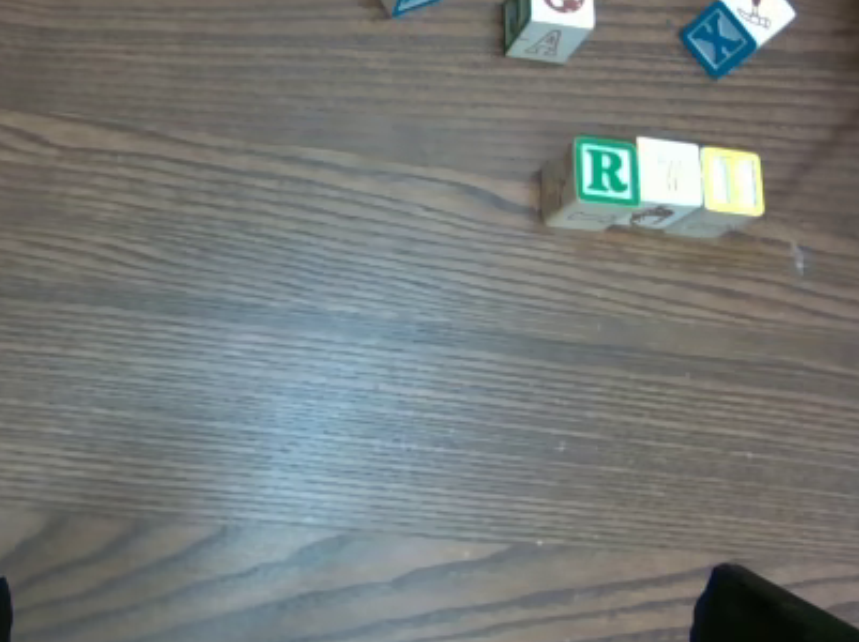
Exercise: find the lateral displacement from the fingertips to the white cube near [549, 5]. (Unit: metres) Right: 0.099 m
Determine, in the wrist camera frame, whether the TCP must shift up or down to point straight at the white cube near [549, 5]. Up
